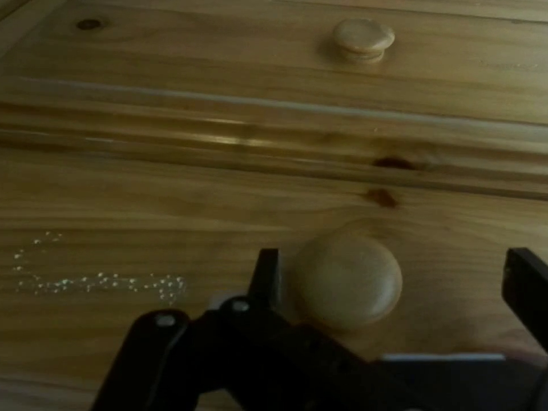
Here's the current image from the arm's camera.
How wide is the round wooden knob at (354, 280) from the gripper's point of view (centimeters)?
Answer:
around 4.6 centimeters
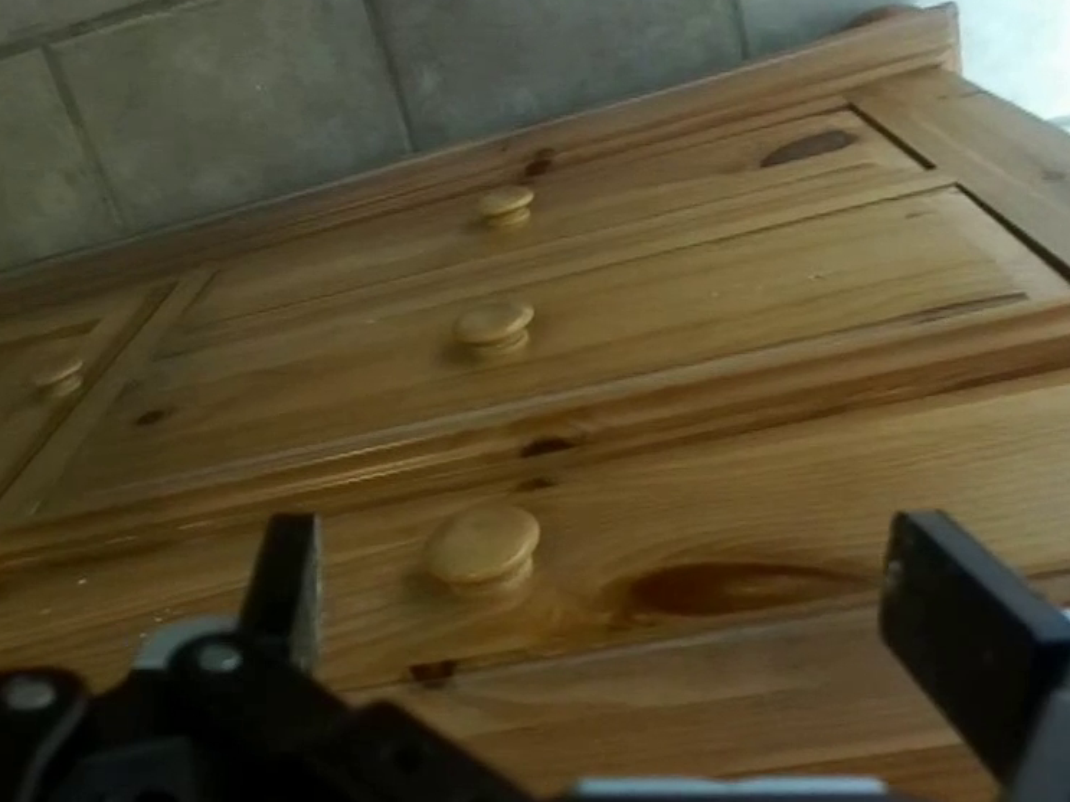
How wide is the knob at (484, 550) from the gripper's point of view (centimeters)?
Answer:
around 4.4 centimeters
